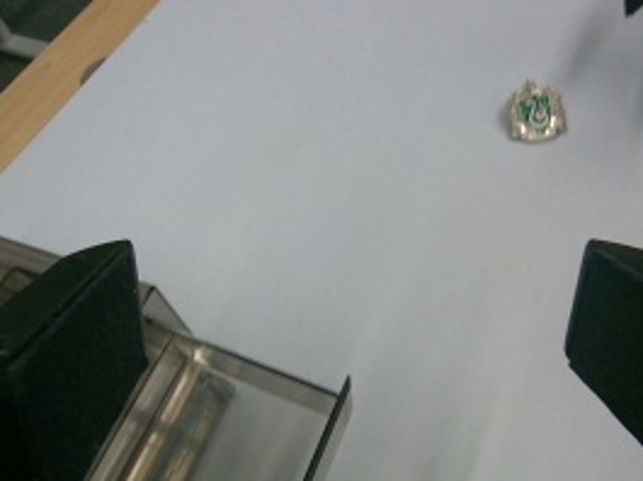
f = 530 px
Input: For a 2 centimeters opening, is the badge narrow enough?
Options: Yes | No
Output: No
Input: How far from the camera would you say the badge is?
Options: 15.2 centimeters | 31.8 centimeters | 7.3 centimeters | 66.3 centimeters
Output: 31.8 centimeters
